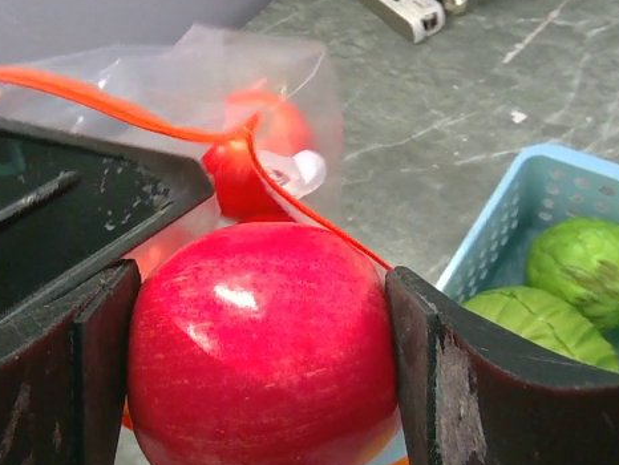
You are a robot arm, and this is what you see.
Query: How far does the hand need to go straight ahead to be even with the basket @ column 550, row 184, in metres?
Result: 0.144 m.
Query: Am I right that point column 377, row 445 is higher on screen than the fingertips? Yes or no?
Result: No.
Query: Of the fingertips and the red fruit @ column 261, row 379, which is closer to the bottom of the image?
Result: The red fruit @ column 261, row 379.
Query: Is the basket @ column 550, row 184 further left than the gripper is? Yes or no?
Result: No.
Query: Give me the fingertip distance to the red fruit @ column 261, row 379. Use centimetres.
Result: 4.2 cm.
